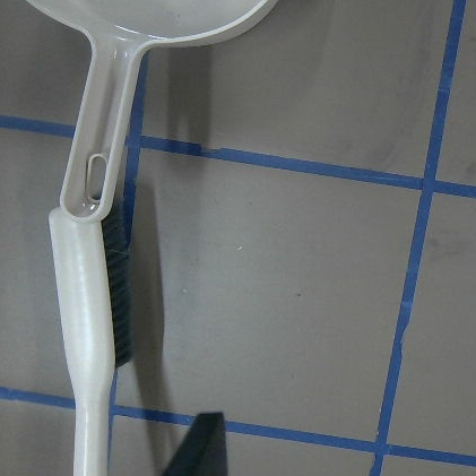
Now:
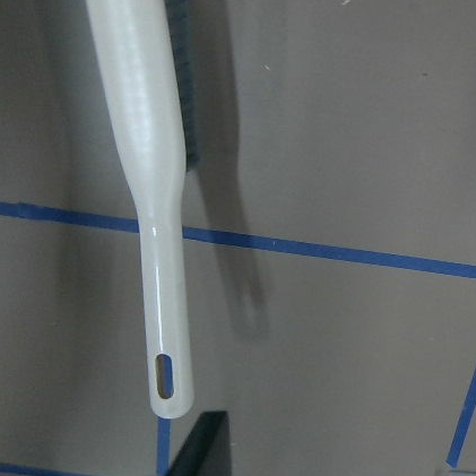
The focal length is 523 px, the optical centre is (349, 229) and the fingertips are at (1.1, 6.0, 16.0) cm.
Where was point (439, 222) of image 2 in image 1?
[318, 403]
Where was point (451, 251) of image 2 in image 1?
[329, 426]
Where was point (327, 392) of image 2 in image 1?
out of view
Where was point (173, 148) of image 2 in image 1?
[105, 356]
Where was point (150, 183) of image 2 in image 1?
[86, 381]
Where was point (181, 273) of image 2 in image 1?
[104, 448]
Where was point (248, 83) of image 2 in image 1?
[171, 301]
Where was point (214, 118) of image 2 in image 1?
[145, 325]
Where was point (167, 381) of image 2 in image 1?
out of view
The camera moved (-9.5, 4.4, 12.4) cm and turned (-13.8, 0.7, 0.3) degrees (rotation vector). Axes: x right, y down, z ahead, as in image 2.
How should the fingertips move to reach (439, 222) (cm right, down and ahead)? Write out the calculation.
Same point in image 1: (318, 403)
Lens distortion: small
Without the rotation = (318, 403) rotated by (13.8, -0.7, -0.3) degrees = (314, 271)
Parallax in x = 314 - 439 = -125 px
Pixels from centre = 314 - 349 = -35 px
Depth = (focal length · move right - pixels from centre · move ahead) / parallax = (523 · (-9.5) - (-35) · 12.4) / (-125) = (-4968.5 - (-434)) / (-125) = -4534.5 / (-125) = 36.3 cm
Right of the camera = (x - centre x) · depth / focal length = (439 - 349) · 36.3 / 523 = 6.2 cm
Down from the camera = (y - centre y) · depth / focal length = (222 - 229) · 36.3 / 523 = -0.5 cm
Offset = (right, down, depth) - fingertips = (6.2, -0.5, 36.3) - (1.1, 6.0, 16.0) = (5.1, -6.5, 20.3) cm
Between the fingers? no
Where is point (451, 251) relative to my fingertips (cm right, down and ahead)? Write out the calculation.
Same point in image 1: (329, 426)
Lens distortion: small
Without the rotation = (329, 426) rotated by (13.8, -0.7, -0.3) degrees = (325, 292)
Parallax in x = 325 - 451 = -126 px
Pixels from centre = 325 - 349 = -24 px
Depth = (focal length · move right - pixels from centre · move ahead) / parallax = (523 · (-9.5) - (-24) · 12.4) / (-126) = (-4968.5 - (-297.6)) / (-126) = -4670.9 / (-126) = 37.1 cm
Right of the camera = (x - centre x) · depth / focal length = (451 - 349) · 37.1 / 523 = 7.2 cm
Down from the camera = (y - centre y) · depth / focal length = (251 - 229) · 37.1 / 523 = 1.6 cm
Offset = (right, down, depth) - fingertips = (7.2, 1.6, 37.1) - (1.1, 6.0, 16.0) = (6.1, -4.4, 21.1) cm
Between the fingers? no
